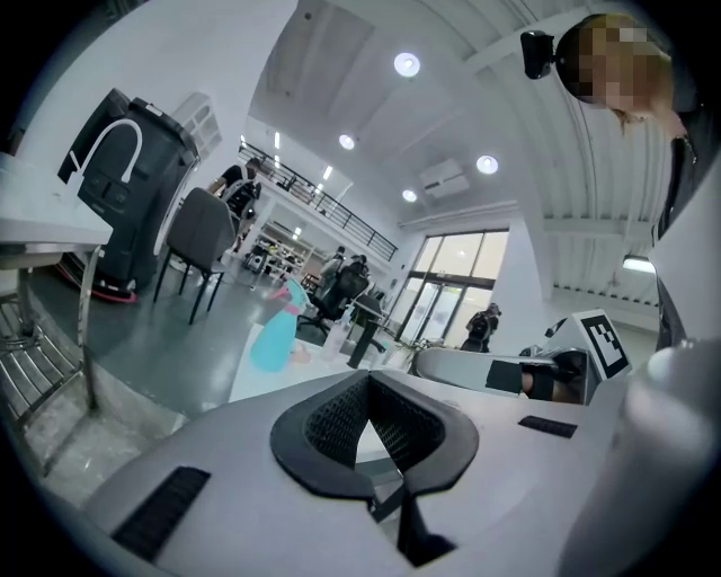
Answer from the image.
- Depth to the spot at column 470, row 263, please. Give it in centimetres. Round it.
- 448 cm
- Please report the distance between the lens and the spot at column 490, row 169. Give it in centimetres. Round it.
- 320 cm
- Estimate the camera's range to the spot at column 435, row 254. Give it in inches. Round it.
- 227 in
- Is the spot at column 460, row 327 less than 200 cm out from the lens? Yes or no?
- no
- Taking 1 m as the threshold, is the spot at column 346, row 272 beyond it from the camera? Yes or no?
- yes
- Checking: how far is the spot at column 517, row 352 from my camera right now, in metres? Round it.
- 2.38 m
